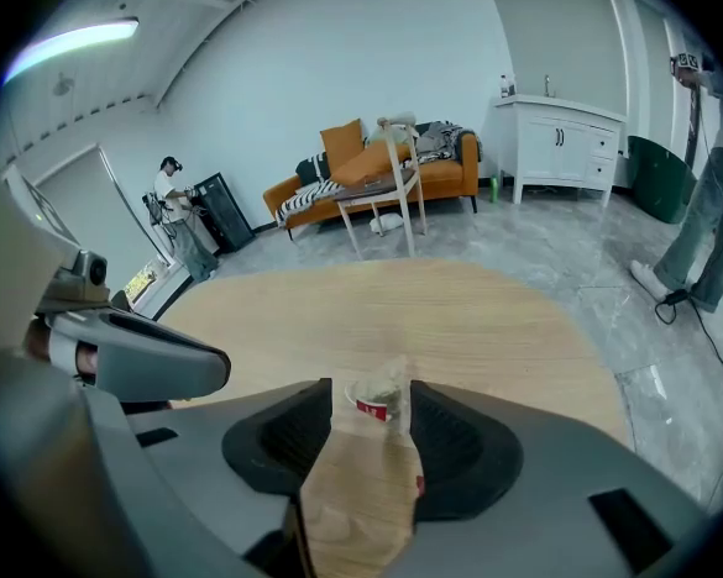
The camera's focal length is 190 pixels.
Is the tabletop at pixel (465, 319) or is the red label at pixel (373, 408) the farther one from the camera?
The tabletop.
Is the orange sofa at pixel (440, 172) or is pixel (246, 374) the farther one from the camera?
The orange sofa at pixel (440, 172).
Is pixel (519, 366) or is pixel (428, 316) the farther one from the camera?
Pixel (428, 316).
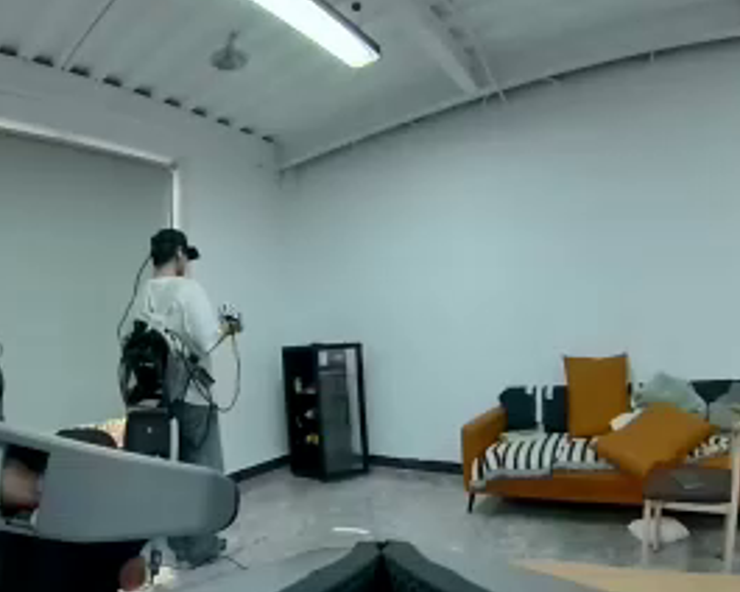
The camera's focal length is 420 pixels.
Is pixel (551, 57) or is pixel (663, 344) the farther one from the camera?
Pixel (551, 57).
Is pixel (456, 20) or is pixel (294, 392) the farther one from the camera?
Pixel (294, 392).
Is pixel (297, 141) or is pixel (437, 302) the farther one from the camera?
Pixel (297, 141).
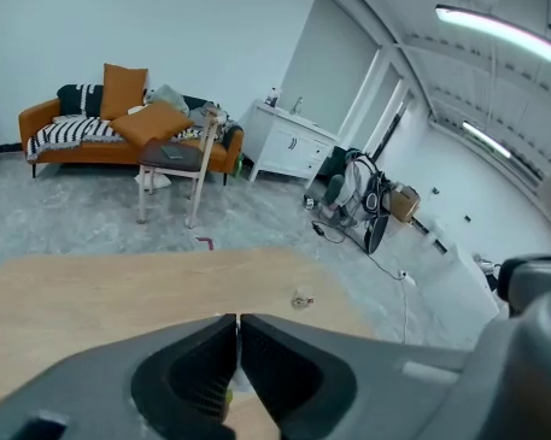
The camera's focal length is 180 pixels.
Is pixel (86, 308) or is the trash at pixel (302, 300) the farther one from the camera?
The trash at pixel (302, 300).
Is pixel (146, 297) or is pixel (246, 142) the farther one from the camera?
Pixel (246, 142).
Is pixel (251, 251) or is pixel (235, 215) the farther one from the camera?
Pixel (235, 215).
